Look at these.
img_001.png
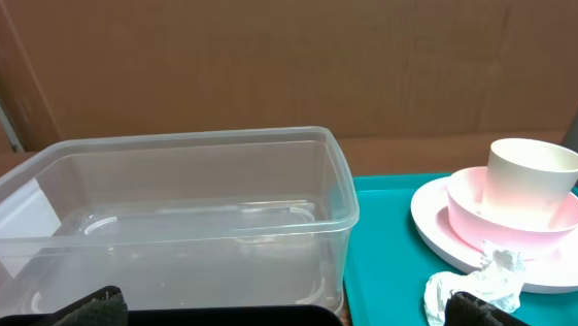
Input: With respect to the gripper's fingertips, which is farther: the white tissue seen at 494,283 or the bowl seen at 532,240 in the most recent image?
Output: the bowl
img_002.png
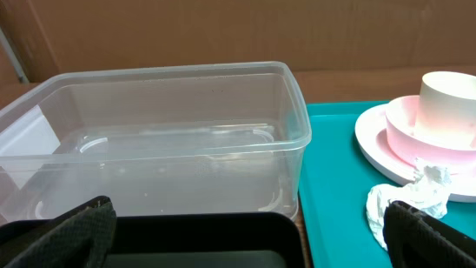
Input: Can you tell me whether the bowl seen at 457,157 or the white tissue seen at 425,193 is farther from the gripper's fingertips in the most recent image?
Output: the bowl
